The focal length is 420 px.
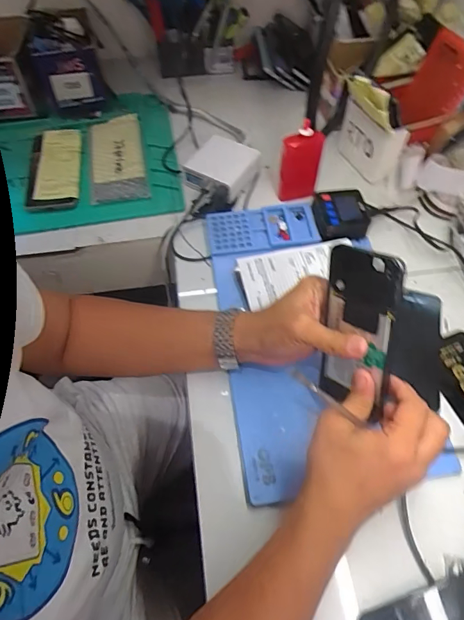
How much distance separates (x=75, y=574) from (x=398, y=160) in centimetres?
62.8

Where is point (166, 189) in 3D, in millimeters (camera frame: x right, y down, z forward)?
(-101, -187, 650)

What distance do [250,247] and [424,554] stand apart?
394 millimetres

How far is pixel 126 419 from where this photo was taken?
0.64 m

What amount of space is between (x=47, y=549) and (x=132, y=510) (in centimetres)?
24.4

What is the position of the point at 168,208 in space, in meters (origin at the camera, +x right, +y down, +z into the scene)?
(-0.096, -0.152, 0.629)

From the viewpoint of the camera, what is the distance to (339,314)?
1.294 ft

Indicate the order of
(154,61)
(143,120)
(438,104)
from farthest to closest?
(154,61) → (143,120) → (438,104)

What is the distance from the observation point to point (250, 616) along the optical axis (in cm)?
31.5

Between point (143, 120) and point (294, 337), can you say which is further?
point (143, 120)

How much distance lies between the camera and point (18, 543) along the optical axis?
1.045ft

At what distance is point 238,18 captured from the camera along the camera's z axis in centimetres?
73.2

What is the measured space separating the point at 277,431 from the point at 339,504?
0.431 ft

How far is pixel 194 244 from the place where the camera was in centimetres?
60.0

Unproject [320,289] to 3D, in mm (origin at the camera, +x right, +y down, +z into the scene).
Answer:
(87, -20, 409)

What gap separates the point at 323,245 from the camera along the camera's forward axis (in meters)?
0.56

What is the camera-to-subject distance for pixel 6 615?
11.13 inches

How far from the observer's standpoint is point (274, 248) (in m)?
0.56

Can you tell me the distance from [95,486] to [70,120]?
61.6cm

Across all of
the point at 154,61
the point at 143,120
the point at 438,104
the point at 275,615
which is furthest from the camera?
the point at 154,61

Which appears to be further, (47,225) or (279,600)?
(47,225)

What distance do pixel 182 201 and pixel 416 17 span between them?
1.575 ft
